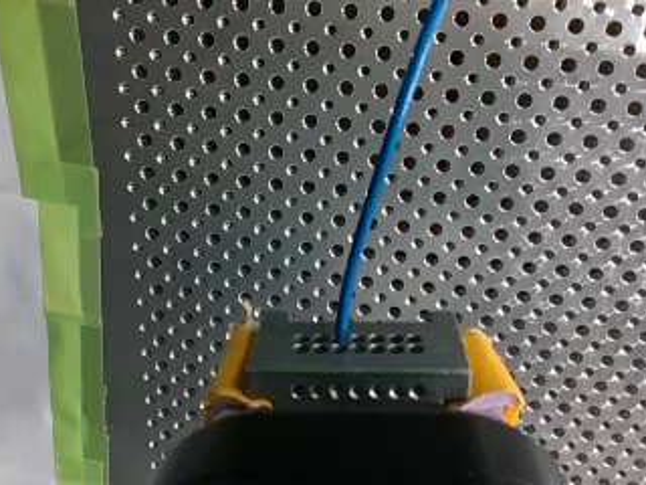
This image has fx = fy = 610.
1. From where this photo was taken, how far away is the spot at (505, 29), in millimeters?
326
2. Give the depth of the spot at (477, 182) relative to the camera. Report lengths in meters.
0.358
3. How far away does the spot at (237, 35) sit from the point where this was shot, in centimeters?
34.7
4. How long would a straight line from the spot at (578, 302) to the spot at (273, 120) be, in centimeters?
22.1
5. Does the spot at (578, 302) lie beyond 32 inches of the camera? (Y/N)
N.
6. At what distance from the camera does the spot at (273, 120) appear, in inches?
14.4
